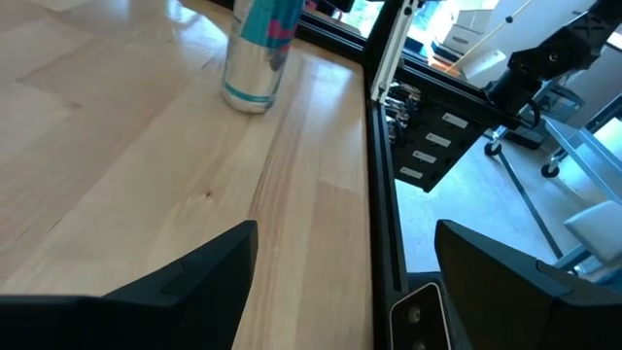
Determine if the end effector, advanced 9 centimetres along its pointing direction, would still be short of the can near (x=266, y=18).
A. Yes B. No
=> A.
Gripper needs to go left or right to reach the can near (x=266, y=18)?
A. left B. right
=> A.
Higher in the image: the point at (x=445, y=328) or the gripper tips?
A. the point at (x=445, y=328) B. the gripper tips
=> B.
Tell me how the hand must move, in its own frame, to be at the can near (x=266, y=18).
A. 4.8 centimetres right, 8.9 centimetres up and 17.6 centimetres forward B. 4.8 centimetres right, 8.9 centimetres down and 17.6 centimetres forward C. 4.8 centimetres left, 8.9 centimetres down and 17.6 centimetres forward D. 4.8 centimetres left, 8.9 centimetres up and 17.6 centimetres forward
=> D.
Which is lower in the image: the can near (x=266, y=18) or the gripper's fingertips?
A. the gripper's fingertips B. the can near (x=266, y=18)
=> A.
